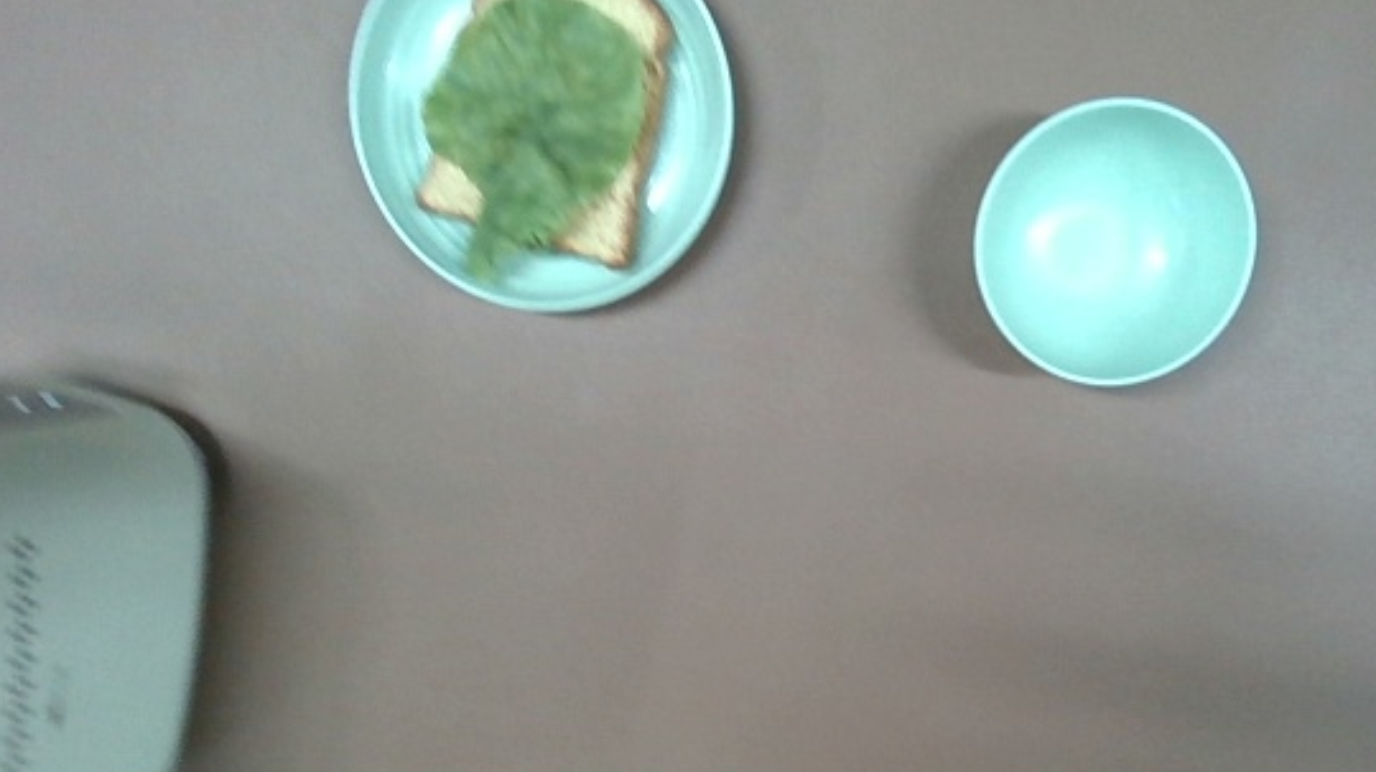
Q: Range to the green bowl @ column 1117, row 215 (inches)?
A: 20.2 in
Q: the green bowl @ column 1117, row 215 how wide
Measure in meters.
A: 0.136 m
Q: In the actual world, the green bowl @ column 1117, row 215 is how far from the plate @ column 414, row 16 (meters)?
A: 0.378 m
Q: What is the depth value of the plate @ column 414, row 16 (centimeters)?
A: 50.5 cm
